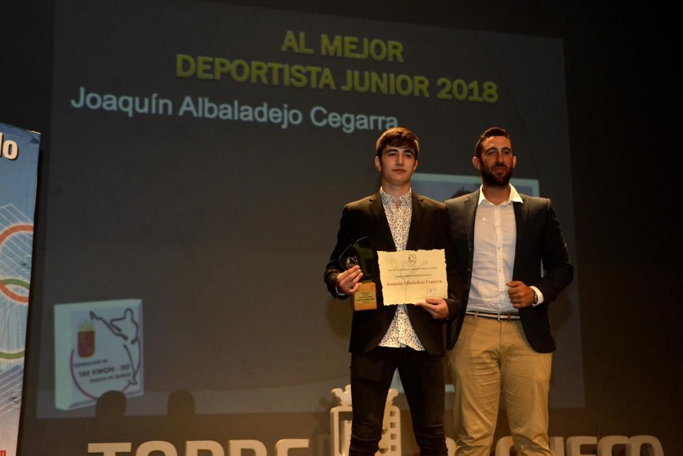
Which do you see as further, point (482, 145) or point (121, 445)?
point (121, 445)

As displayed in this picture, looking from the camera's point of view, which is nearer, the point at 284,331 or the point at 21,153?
the point at 21,153

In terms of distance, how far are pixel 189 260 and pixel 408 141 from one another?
1.66 metres

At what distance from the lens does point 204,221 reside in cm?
382

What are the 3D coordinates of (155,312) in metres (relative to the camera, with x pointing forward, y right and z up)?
(3.69, -0.97, -0.44)

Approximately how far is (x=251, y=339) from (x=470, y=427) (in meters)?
1.50

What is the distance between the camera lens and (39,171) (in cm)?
365

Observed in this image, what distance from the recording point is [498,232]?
9.14ft

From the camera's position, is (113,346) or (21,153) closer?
(21,153)

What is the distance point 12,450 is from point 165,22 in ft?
7.61

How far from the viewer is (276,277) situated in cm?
388

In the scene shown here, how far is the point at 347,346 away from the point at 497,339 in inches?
55.0

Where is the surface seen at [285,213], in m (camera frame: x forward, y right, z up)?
(3.95, -0.32, 0.08)

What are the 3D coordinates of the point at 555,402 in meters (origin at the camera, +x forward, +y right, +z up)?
(4.15, 1.26, -1.03)

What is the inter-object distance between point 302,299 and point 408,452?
3.44ft

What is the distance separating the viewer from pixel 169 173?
3.81 metres

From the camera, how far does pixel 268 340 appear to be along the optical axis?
3.83m

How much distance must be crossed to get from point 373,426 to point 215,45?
95.5 inches

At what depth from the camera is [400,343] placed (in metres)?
2.46

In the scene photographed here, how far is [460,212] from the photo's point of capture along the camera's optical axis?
282 centimetres

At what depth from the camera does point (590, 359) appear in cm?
429
